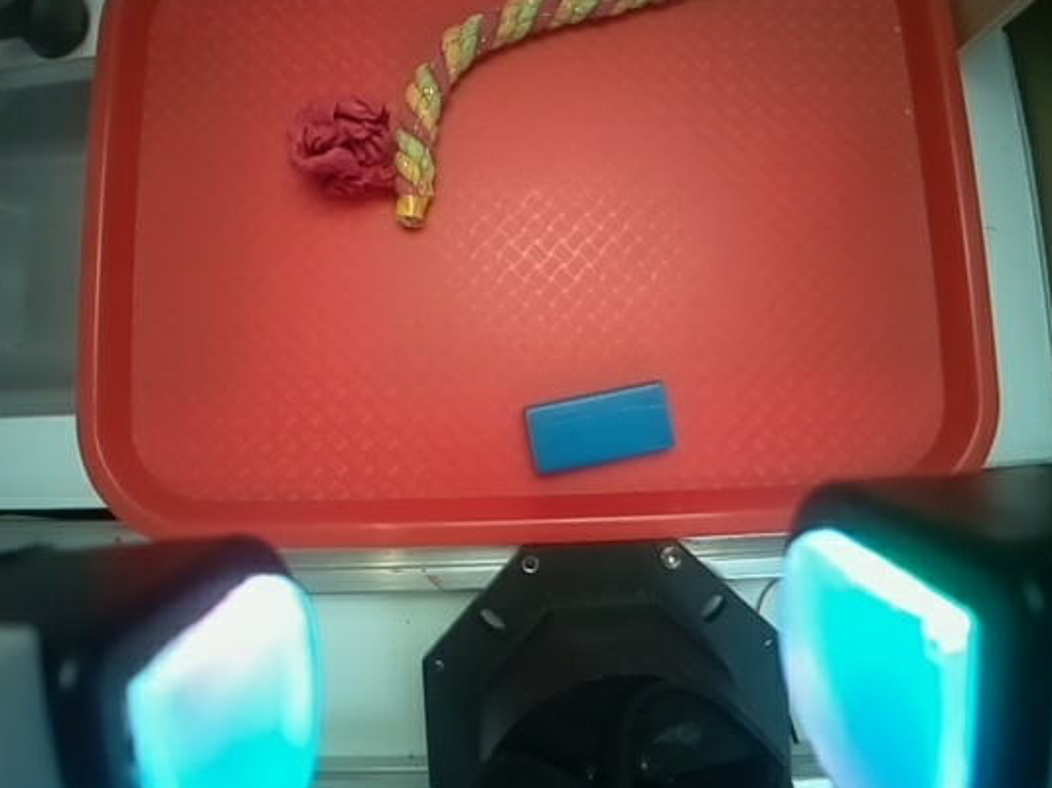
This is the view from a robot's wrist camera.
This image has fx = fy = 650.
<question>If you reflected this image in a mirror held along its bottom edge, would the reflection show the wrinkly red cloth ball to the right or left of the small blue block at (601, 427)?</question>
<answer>left</answer>
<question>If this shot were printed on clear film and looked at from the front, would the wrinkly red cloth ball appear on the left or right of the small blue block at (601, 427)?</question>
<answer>left</answer>
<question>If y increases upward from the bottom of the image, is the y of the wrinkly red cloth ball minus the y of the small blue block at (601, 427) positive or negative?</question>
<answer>positive</answer>
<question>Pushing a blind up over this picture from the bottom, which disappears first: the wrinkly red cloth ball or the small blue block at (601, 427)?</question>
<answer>the small blue block</answer>
